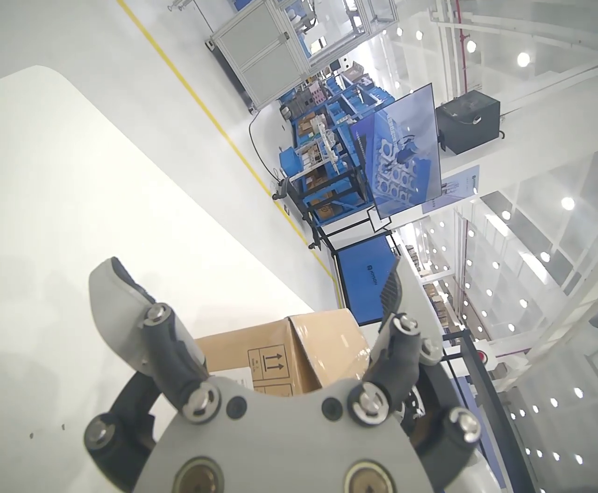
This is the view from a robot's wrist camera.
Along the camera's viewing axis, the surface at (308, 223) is 3.23 m out.
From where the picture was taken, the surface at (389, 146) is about 2.33 m away.
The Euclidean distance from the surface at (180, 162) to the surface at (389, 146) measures 2.07 m.
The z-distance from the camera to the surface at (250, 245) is 1.80 m.
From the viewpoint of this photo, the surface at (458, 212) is 5.18 m away.
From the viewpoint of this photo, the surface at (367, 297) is 3.42 m away.
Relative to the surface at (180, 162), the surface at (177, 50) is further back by 0.43 m.
